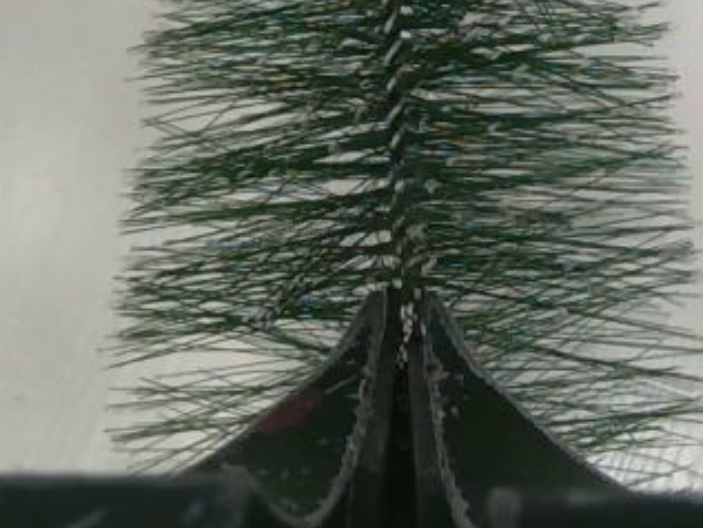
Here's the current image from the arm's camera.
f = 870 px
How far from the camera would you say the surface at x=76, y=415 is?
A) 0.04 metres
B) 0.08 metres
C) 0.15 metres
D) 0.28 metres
D)

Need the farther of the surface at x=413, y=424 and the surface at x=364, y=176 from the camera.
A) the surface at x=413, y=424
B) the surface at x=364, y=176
B)

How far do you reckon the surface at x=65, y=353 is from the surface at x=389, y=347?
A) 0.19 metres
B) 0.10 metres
A)

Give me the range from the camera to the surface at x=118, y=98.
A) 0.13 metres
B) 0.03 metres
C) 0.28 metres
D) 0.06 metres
C)

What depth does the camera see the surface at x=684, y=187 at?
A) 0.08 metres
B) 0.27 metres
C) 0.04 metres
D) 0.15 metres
B)

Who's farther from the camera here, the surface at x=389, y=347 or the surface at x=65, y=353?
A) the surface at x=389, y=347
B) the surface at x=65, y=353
B)

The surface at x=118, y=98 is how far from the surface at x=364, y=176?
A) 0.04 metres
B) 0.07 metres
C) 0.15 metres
C)

